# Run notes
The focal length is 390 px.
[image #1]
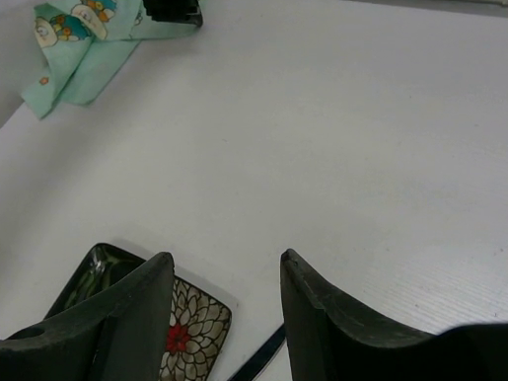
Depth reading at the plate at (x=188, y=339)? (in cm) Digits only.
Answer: 36.0
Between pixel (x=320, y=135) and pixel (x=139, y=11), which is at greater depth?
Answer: pixel (x=139, y=11)
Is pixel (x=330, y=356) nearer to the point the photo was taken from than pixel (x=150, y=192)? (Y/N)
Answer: Y
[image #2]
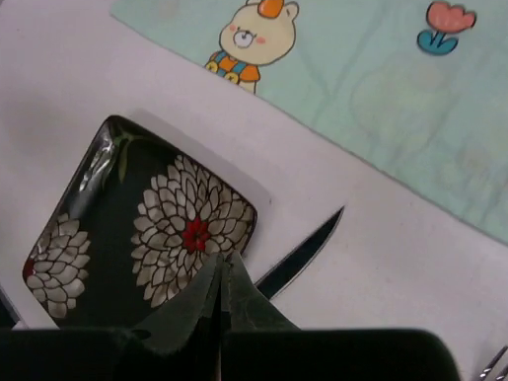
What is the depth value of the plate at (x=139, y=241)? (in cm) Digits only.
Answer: 33.7
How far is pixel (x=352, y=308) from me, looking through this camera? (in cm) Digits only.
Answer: 25.9
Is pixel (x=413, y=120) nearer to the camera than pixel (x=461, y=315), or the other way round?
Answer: pixel (x=461, y=315)
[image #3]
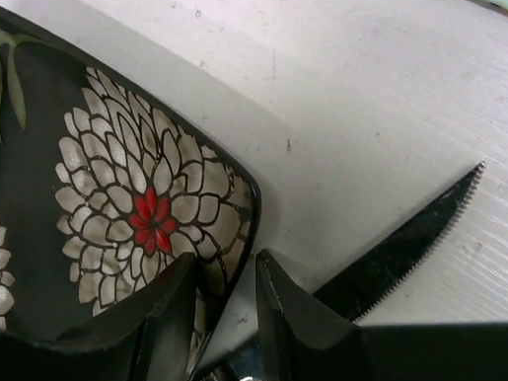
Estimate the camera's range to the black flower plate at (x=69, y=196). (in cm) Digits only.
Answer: 19.1
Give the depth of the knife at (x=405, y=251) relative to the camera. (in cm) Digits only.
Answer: 12.4
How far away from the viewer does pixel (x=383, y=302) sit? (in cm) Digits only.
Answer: 12.9
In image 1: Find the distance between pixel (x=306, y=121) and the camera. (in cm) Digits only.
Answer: 47.0
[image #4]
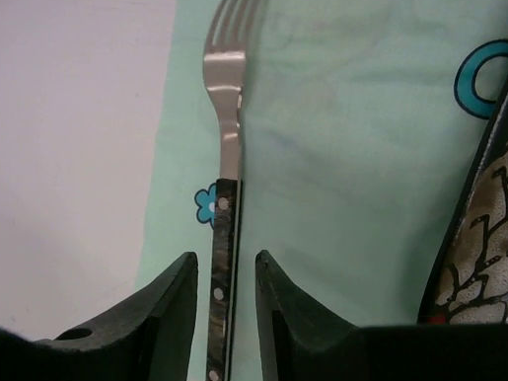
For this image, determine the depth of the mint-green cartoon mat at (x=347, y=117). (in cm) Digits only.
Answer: 16.5
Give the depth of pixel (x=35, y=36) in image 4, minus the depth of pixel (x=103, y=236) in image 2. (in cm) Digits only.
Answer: -5.3
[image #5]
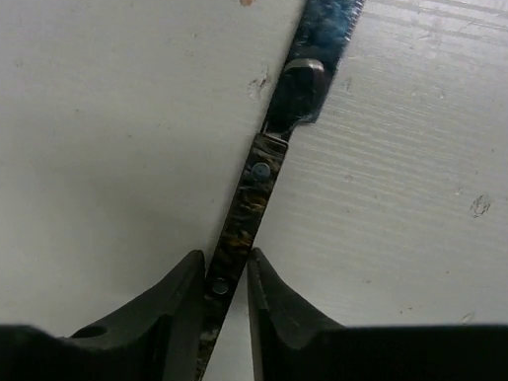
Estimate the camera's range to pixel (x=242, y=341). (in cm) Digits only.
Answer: 15.8
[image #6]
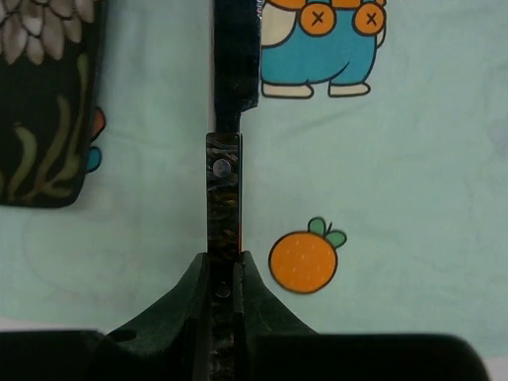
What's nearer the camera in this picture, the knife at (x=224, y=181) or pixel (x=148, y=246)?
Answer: knife at (x=224, y=181)
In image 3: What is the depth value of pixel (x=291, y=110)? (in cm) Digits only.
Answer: 14.0
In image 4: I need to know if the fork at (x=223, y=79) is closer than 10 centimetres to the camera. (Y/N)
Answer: N
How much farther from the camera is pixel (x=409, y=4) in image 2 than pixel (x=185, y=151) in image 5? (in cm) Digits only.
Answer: 14.6
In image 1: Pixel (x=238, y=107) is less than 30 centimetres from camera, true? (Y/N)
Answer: N
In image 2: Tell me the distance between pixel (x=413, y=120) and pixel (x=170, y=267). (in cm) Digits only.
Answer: 21.5
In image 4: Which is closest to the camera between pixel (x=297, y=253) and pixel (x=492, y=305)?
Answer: pixel (x=492, y=305)
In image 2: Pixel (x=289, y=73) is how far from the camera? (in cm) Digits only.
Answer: 32.0
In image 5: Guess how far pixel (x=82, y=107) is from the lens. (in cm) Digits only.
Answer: 14.1
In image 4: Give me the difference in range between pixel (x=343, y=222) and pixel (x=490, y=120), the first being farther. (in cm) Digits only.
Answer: 4.6
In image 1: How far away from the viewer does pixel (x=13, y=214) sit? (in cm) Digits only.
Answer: 52.5
